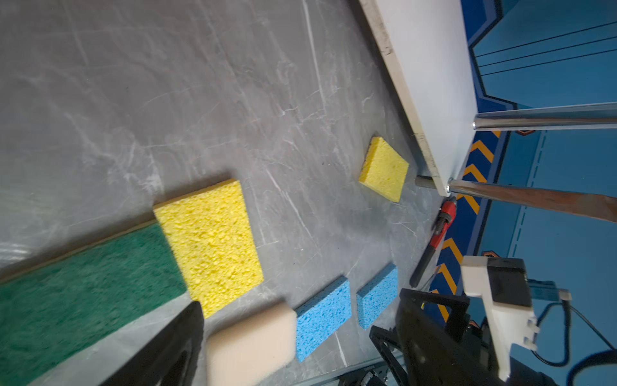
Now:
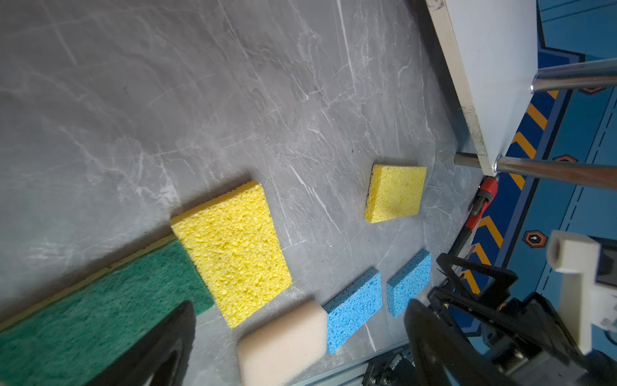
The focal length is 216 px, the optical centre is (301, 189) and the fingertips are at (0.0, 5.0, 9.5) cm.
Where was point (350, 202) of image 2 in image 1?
[321, 210]
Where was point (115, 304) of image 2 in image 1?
[91, 278]
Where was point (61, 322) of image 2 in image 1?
[36, 290]
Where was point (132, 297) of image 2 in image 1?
[109, 273]
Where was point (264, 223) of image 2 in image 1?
[240, 217]
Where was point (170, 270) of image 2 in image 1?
[148, 251]
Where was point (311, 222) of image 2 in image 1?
[284, 224]
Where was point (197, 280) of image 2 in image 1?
[172, 264]
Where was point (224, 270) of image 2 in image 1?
[199, 259]
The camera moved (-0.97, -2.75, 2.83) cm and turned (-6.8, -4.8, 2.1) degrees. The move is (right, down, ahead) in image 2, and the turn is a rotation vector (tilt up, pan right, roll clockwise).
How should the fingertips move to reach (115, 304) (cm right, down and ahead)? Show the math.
Same point in image 1: (91, 278)
Lens distortion: small
Without the rotation = (91, 278) rotated by (6.8, 4.8, -2.1) degrees = (133, 251)
Parallax in y = 251 - 304 = -53 px
Pixels from centre = 251 - 189 = 62 px
Depth = (focal length * move down - pixels from centre * move ahead) / parallax = (216 * (-2.75) - 62 * 2.83) / (-53) = (-594 - 175.46) / (-53) = -769.46 / (-53) = 14.5 cm
Right of the camera ~ -12.5 cm
Down from the camera ~ 7.2 cm
From the fingertips = (right, down, depth) - fingertips = (-12.5, 7.2, 14.5) - (0.0, 5.0, 9.5) = (-12.5, 2.2, 5.0) cm
If I closed now, would that point be between the fingertips? no
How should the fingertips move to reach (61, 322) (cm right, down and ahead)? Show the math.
Same point in image 1: (36, 290)
Lens distortion: small
Without the rotation = (36, 290) rotated by (6.8, 4.8, -2.1) degrees = (90, 261)
Parallax in y = 261 - 322 = -61 px
Pixels from centre = 261 - 189 = 72 px
Depth = (focal length * move down - pixels from centre * move ahead) / parallax = (216 * (-2.75) - 72 * 2.83) / (-61) = (-594 - 203.76) / (-61) = -797.76 / (-61) = 13.1 cm
Right of the camera ~ -14.6 cm
Down from the camera ~ 7.5 cm
From the fingertips = (right, down, depth) - fingertips = (-14.6, 7.5, 13.1) - (0.0, 5.0, 9.5) = (-14.6, 2.5, 3.6) cm
If I closed now, would that point be between the fingertips? no
